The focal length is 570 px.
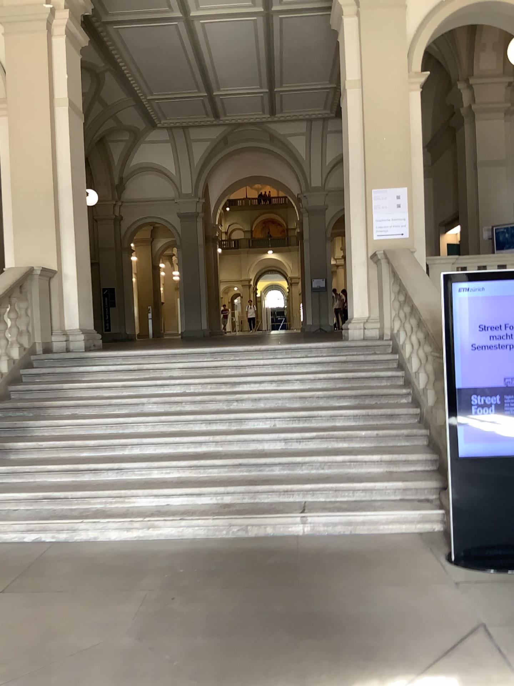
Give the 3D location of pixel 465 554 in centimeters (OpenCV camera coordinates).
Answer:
(129, 134, 351)

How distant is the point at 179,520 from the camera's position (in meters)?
4.36

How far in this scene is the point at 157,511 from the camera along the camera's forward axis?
4395mm

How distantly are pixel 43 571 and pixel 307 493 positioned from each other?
1.93 meters

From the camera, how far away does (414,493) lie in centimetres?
439

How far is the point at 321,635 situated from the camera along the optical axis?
111 inches

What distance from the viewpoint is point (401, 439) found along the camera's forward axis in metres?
4.98

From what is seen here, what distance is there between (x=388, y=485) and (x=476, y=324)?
1543mm

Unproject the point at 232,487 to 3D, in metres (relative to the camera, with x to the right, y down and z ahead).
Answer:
(-0.18, 1.19, 4.47)

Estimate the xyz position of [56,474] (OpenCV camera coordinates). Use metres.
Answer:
(-1.62, 1.13, 4.65)

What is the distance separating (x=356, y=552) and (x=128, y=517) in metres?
1.73

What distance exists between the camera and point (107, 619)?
305 centimetres

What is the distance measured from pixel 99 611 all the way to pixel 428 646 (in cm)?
173

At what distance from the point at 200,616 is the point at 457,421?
6.42 feet

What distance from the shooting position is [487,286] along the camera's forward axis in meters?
3.56

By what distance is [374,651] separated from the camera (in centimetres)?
266

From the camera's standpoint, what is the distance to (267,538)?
4.07 meters
